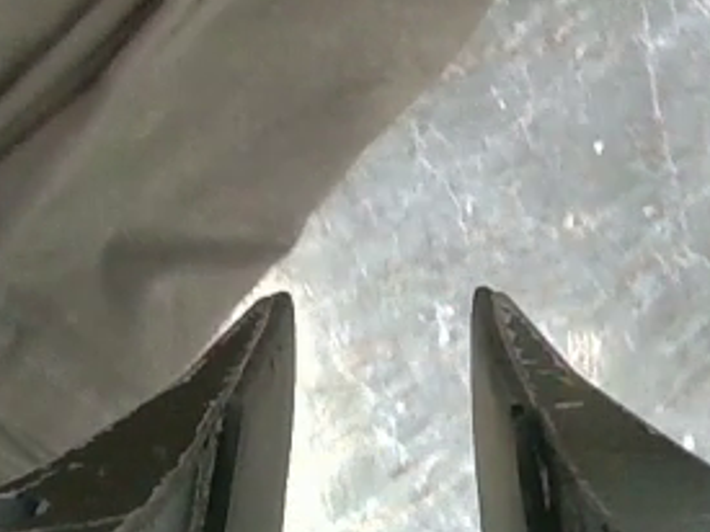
Q1. Compared with point (654, 396), is point (161, 251) closer to the camera? Return a boolean.
A1. True

Q2. Compared with point (81, 163), is point (424, 202) closer to the camera? Return a boolean.
A2. False

Q3. Compared with point (262, 244), is point (579, 352) closer to the camera? Return a boolean.
A3. False

Q4. distance point (52, 161) and point (579, 352)
A4. About 15.5 centimetres.

Q5. Estimate the distance between the camera and point (52, 161).
A5. About 20.7 centimetres.

Q6. In the actual world, point (161, 251) is how far from point (654, 396)?
A6. About 15.7 centimetres.

Q7. Measure how far point (262, 244) and point (424, 202) are from each other.
A7. About 4.8 centimetres.

